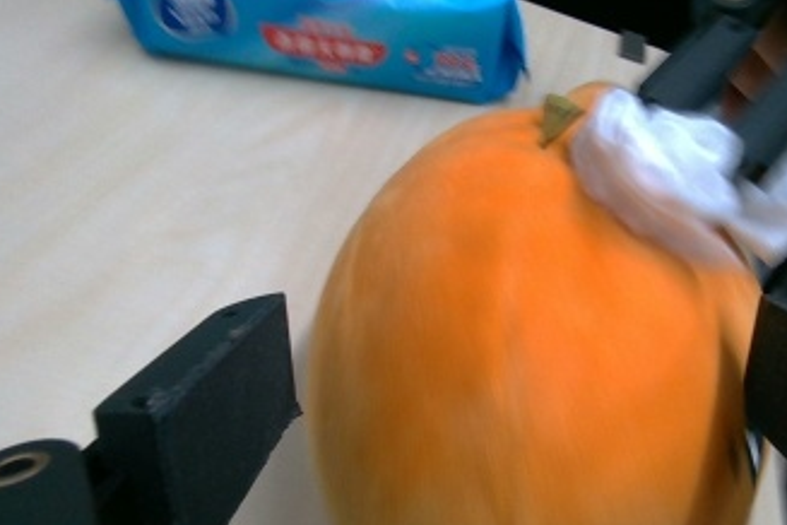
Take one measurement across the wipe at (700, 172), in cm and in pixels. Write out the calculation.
Real size ≈ 2.6 cm
Edge pixels: (675, 250), (717, 121)
Size in pixels = √((717 − 675)² + (250 − 121)²) = 136 px
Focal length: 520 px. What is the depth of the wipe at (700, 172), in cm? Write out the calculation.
Depth = focal length × real size / size in pixels = 520 × 2.6 / 136 = 9.9 cm
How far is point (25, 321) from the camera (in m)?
0.17
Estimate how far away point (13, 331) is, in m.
0.17
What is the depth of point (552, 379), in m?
0.09
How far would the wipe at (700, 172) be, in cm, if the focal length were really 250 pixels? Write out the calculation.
Depth = focal length × real size / size in pixels = 250 × 2.6 / 136 = 4.8 cm
